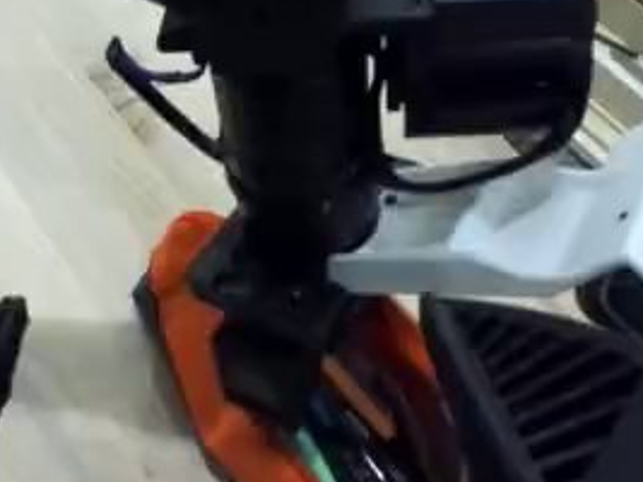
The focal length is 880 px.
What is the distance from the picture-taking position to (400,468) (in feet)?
1.60

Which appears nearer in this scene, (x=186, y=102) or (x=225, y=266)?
(x=225, y=266)

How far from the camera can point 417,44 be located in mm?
264

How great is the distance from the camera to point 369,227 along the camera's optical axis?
1.112 feet

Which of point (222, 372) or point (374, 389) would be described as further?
point (374, 389)

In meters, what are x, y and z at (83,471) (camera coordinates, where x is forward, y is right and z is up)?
(0.482, -0.134, -0.129)

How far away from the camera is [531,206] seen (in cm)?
30.5

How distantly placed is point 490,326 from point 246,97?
0.15 m

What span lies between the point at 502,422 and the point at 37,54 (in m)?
0.57

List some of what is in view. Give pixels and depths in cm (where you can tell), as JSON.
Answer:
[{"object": "pens", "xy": [360, 449], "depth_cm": 48.6}, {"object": "bag", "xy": [205, 362]}]

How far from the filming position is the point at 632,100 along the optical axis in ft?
1.98

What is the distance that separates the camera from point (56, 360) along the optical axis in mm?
512

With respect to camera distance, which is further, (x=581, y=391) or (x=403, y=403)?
(x=403, y=403)

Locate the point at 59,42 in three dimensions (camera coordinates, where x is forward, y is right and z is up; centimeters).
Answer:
(63.8, -19.6, 14.9)

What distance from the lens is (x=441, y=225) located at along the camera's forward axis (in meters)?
0.32

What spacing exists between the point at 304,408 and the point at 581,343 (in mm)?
233

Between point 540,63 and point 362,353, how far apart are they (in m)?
0.24

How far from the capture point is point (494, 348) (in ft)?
0.52
